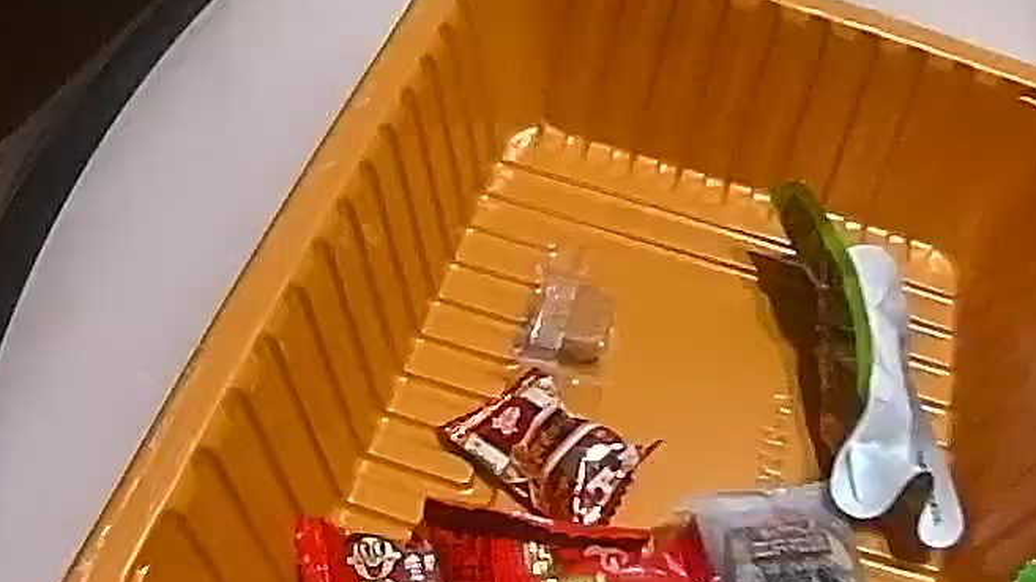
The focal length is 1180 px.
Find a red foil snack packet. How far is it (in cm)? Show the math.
Position in the image: (562, 462)
Opposite edges: (484, 404), (621, 500)
Size in the image = √((621 - 484)² + (500 - 404)²) = 167 px
Actual size ≈ 4.5 cm
Distance = focal length · actual size / size in the image = 1180 · 4.5 / 167 = 31.8 cm
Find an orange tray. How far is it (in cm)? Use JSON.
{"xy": [606, 93], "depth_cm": 38.5}
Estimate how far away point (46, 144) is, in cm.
37.3
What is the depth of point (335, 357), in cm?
28.3
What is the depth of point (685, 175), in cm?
39.2
